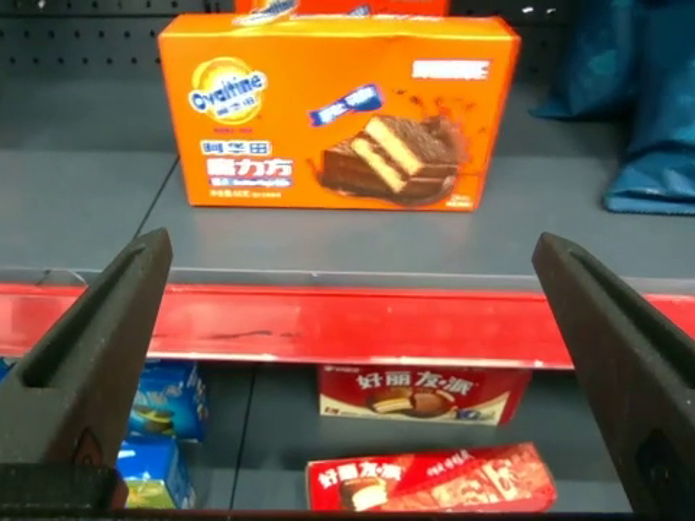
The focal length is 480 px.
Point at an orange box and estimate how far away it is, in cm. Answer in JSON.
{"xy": [335, 109], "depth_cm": 24.7}
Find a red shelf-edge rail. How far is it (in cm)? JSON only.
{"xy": [223, 323], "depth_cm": 24.3}
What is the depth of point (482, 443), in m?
0.60
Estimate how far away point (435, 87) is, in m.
0.24
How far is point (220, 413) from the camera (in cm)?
63.2
